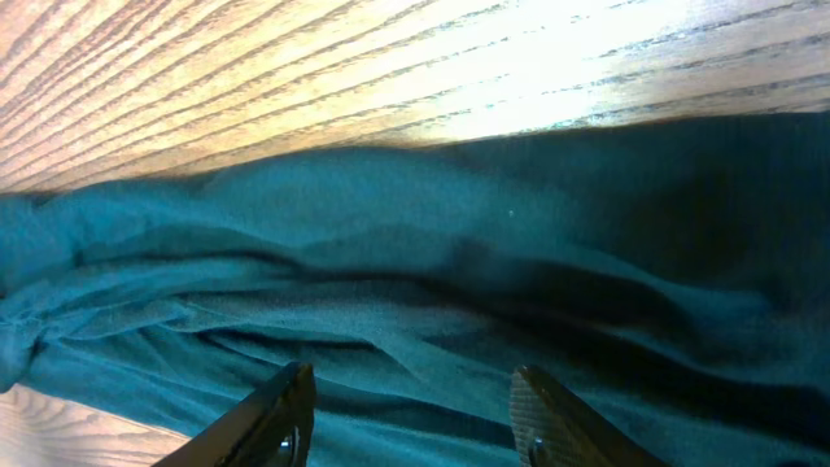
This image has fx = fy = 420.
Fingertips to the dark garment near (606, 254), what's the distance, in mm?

72 millimetres

